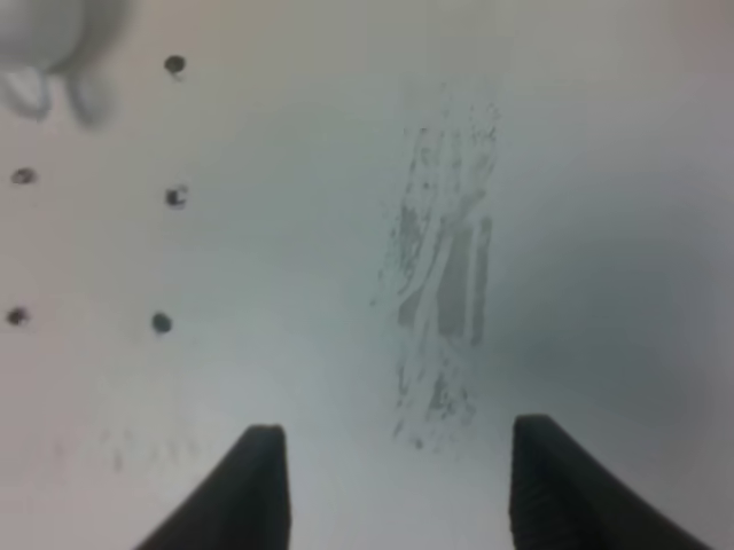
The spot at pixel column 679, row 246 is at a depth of 34.2 centimeters.
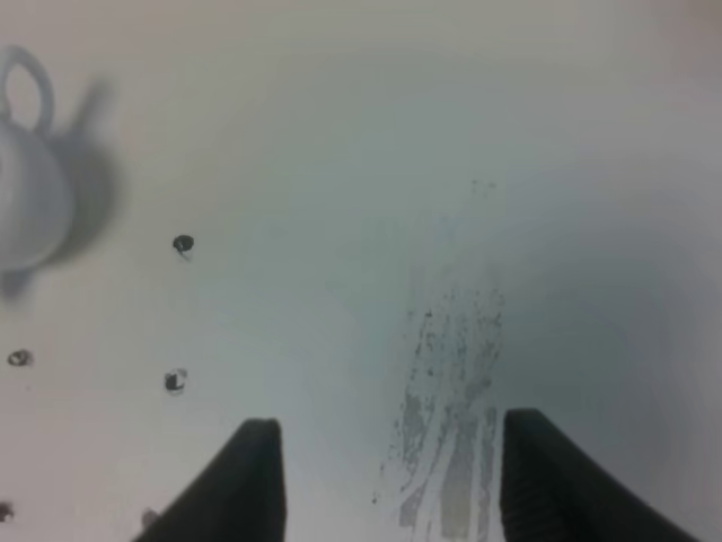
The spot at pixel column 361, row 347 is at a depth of 34.4 centimeters.
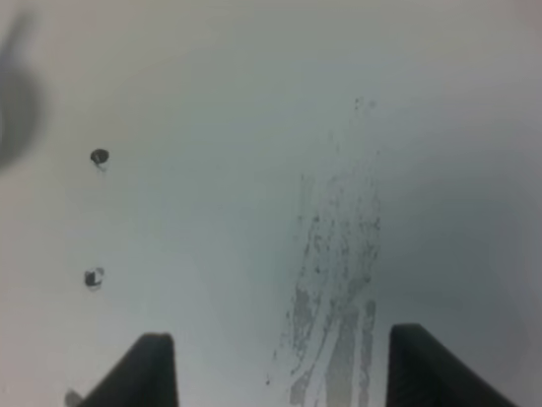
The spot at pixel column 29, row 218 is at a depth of 34.4 centimeters.
